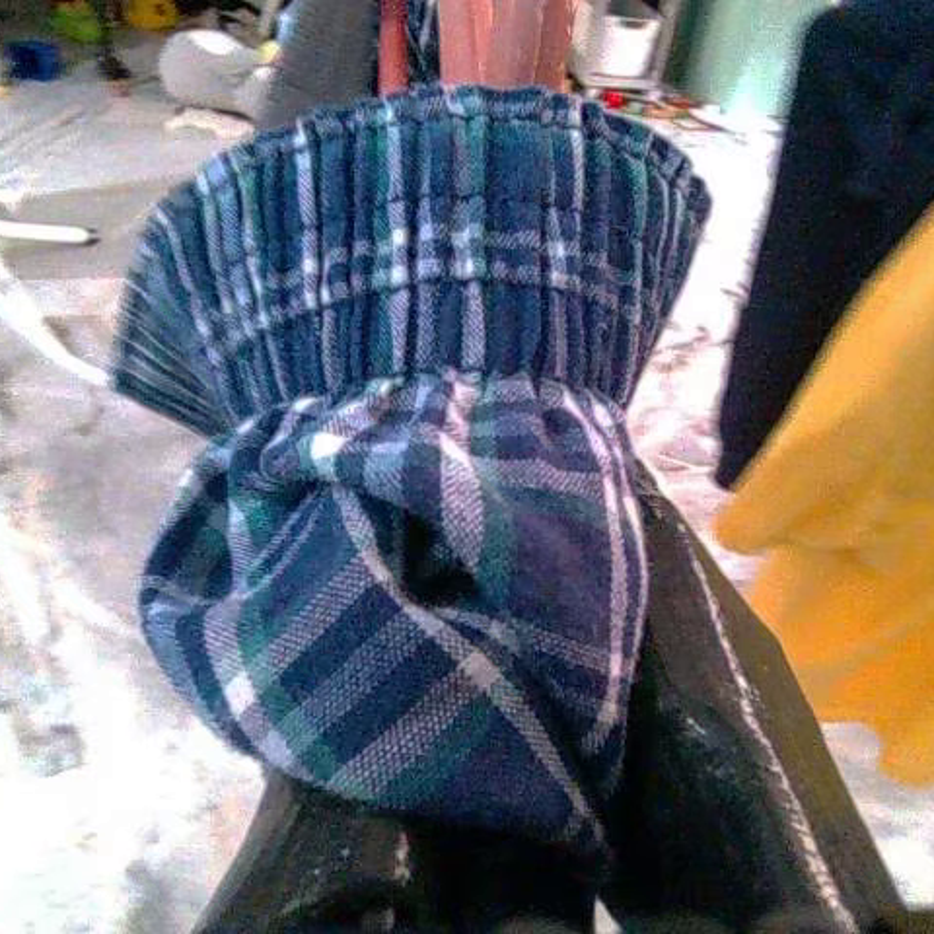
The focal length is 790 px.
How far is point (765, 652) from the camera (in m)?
0.063
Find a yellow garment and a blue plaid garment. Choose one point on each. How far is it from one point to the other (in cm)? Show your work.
Yellow garment: pixel (933, 501), depth: about 50.2 cm
Blue plaid garment: pixel (405, 300), depth: about 7.6 cm
Difference in the image plane: about 29.0 cm
Depth difference = 50.2 - 7.6 = 42.6 cm
Straight-line distance = sqrt(difference in the image plane^2 + depth difference^2) = sqrt(29.0^2 + 42.6^2) = 51.5 cm
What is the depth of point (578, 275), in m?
0.080
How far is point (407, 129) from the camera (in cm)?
7.6
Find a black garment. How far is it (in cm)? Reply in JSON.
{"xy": [905, 86], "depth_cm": 43.8}
